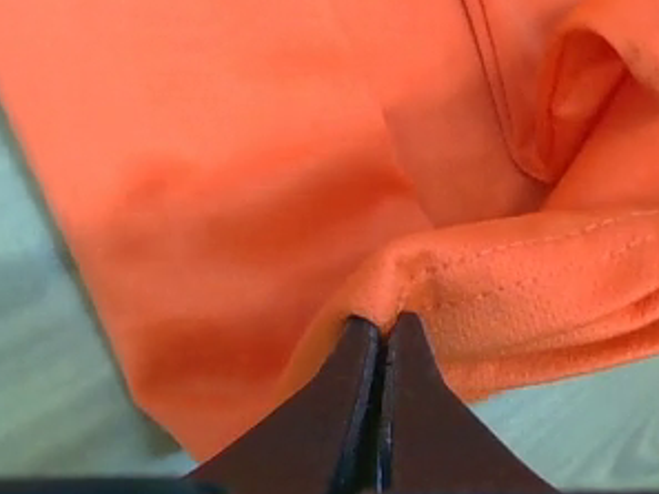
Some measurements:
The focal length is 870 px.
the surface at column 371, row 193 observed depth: 235 millimeters
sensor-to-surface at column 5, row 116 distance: 207 millimeters
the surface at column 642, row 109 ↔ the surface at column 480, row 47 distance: 66 millimeters
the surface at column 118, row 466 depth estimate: 209 millimeters
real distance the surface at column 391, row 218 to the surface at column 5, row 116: 98 millimeters
